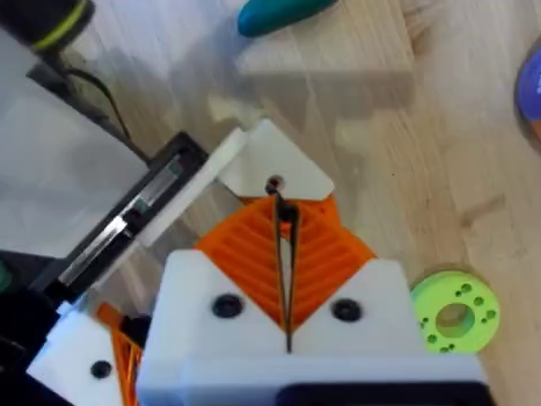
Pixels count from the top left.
**Question:** Which is nearer to the camera, would you say: pixel (426, 189) or pixel (58, 232)?
**Answer:** pixel (58, 232)

**Question:** how much behind pixel (20, 174) is pixel (538, 352)
In mm, please.
**Answer:** 290mm

**Question:** Looking at this photo, would you say the screw at (275, 182) is nearer to the camera than pixel (437, 91)? (yes/no)
**Answer:** yes

